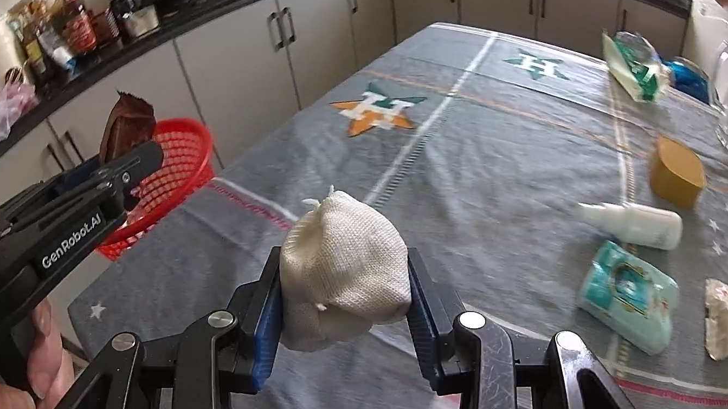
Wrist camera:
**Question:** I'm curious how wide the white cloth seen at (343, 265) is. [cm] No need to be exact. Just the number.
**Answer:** 4

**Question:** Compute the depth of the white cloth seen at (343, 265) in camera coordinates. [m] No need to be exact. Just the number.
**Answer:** 0.09

